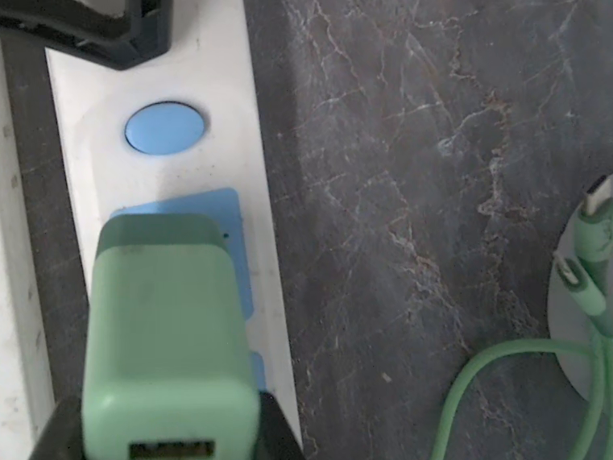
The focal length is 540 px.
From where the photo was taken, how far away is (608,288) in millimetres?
207

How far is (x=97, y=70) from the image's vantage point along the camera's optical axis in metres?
0.124

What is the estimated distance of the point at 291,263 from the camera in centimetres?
18.5

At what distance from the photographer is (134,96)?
129mm

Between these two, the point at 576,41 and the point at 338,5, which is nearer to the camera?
the point at 338,5

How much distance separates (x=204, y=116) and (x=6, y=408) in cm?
8.6

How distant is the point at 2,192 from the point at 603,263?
7.35 inches

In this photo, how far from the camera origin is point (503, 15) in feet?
0.636

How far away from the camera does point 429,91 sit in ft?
0.623

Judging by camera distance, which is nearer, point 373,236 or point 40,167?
point 40,167

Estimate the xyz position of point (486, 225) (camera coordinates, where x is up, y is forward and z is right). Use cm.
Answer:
(0.4, 20.9, 5.8)

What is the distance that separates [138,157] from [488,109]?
0.124 meters

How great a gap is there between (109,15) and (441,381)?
6.46 inches

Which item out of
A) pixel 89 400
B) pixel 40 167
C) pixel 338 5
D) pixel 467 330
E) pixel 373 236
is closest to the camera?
pixel 89 400

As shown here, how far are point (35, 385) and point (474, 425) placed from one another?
15.4cm

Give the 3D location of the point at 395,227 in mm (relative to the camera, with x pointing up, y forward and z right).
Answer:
(2, 196, 27)

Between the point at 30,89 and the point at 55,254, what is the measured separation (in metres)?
0.047

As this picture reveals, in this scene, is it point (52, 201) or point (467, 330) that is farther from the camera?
point (467, 330)

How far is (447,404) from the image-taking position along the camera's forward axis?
0.216 m

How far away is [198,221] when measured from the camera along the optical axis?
0.120 m

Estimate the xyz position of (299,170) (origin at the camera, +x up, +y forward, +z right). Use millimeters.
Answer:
(19, 179, -3)

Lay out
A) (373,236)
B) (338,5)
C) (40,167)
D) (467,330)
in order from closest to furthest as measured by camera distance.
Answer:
(40,167) → (338,5) → (373,236) → (467,330)

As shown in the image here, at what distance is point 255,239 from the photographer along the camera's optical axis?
0.148 m
